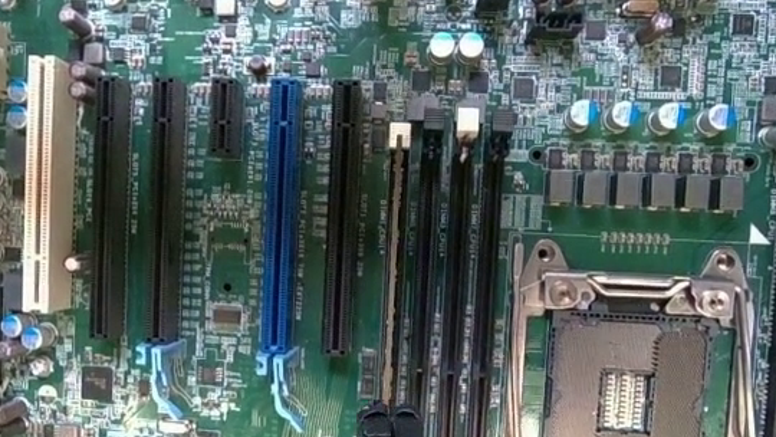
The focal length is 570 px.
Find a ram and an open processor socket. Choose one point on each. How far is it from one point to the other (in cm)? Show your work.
Ram: pixel (394, 276), depth ≈ 18.8 cm
Open processor socket: pixel (633, 391), depth ≈ 18.3 cm
Offset across the image ≈ 8.6 cm
Depth offset = 18.8 − 18.3 = 0.5 cm
Distance = √(offset across the image² + depth offset²) = √(8.6² + 0.5²) = 8.6 cm
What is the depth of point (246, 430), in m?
0.198
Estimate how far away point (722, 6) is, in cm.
17.7
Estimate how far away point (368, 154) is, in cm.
19.0
